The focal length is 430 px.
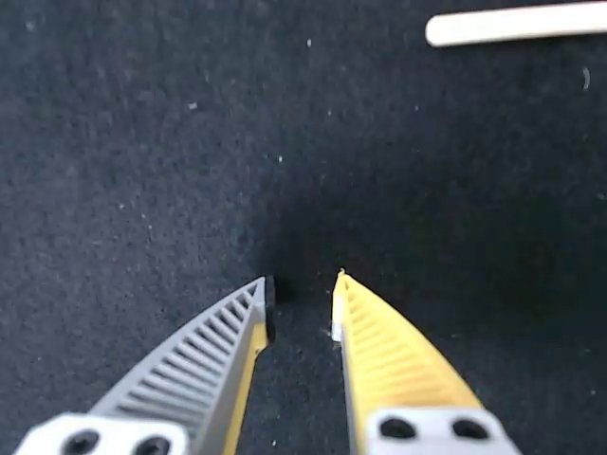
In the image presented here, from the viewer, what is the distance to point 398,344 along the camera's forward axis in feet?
0.31

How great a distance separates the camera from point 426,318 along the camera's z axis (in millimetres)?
117

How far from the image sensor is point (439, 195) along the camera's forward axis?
10.7 centimetres

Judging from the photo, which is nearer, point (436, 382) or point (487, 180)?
point (436, 382)

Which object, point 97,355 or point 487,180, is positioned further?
point 97,355

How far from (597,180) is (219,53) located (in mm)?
95

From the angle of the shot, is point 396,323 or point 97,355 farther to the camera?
point 97,355

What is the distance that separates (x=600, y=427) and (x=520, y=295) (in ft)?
0.17

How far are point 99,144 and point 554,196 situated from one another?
113 millimetres

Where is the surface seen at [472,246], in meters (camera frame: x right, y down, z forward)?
(0.046, 0.006, 0.110)

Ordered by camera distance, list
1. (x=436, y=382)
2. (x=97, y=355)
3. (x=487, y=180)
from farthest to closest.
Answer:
(x=97, y=355)
(x=487, y=180)
(x=436, y=382)

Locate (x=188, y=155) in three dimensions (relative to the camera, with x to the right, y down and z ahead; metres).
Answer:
(-0.026, -0.016, 0.108)

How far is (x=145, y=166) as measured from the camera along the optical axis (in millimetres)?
109

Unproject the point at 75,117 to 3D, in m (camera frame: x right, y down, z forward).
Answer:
(-0.053, -0.026, 0.106)

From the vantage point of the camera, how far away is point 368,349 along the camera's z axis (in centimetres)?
9.3

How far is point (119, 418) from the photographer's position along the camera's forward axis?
73mm

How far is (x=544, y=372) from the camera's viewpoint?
0.394ft

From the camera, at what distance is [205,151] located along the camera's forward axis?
0.351 feet

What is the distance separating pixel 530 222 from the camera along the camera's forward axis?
0.11 metres

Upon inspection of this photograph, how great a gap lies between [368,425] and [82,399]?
0.10 m

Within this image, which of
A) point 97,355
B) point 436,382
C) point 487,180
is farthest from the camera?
point 97,355

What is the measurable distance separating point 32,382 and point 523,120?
0.505 ft

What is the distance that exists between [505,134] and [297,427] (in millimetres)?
100
